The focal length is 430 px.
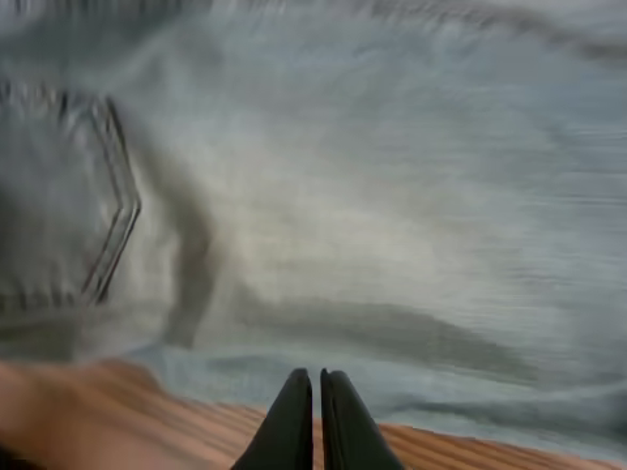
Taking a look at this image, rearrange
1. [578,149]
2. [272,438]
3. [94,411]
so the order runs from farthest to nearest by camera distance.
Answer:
[94,411] > [578,149] > [272,438]

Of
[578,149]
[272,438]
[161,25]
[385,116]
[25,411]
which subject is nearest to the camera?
[272,438]

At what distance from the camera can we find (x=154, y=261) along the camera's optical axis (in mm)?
280

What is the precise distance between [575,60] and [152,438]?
35.7cm

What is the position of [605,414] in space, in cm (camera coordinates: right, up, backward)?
(14.3, -8.8, -20.2)

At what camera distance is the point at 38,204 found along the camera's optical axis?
1.025ft

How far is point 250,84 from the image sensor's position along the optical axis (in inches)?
9.09

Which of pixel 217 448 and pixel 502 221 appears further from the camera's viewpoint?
pixel 217 448

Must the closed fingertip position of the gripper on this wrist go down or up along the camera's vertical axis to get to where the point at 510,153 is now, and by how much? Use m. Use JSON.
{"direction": "up", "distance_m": 0.072}

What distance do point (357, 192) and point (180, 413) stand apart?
0.208m

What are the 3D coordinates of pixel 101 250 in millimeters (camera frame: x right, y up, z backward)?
(-146, -10, -295)

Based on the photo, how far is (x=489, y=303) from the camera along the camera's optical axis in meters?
0.210

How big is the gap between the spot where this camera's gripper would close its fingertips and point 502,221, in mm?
143

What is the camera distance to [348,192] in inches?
8.83

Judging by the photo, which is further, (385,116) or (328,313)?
(328,313)

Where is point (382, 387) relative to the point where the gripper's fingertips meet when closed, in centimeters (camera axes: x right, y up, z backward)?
(3.7, -5.3, -14.8)

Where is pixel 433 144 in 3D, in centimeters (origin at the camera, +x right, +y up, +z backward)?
(5.8, 4.4, -20.4)

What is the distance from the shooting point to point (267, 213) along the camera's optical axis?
0.803 ft

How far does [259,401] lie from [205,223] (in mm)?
120

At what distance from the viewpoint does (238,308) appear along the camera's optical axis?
0.874 feet

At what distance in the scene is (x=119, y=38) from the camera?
10.07 inches

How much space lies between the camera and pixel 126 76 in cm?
26.0

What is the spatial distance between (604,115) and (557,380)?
0.418ft

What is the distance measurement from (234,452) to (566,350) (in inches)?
8.74

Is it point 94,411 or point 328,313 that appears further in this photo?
point 94,411

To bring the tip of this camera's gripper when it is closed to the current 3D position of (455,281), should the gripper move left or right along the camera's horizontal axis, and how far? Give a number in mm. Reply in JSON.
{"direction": "right", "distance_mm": 70}

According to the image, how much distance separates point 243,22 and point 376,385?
8.41 inches
